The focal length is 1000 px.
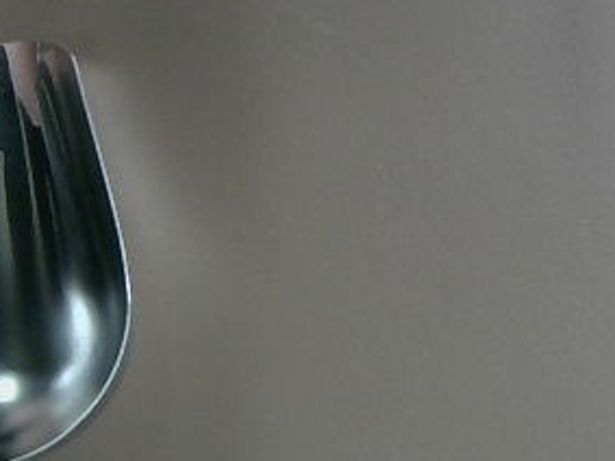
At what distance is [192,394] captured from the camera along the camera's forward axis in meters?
0.370

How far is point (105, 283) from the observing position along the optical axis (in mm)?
349

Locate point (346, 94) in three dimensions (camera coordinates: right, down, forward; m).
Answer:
(0.014, -0.049, 0.367)

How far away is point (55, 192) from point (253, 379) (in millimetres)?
95

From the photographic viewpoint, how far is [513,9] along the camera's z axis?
36.2 cm

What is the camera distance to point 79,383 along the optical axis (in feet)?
1.145

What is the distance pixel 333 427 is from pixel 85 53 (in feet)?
0.533

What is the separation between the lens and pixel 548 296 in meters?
0.359

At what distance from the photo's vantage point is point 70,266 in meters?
0.356

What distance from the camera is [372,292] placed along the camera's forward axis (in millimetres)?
365

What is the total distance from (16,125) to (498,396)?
0.196m

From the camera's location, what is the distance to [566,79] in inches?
14.15

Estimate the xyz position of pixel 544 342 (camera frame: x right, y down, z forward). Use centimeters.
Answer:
(8.6, 4.1, 35.8)

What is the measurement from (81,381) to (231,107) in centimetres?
10.9

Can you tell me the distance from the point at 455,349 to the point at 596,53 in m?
0.120

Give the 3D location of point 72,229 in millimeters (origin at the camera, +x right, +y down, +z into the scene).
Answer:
(-80, 0, 357)

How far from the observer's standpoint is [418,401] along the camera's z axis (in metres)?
0.362

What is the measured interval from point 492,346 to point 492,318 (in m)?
0.010
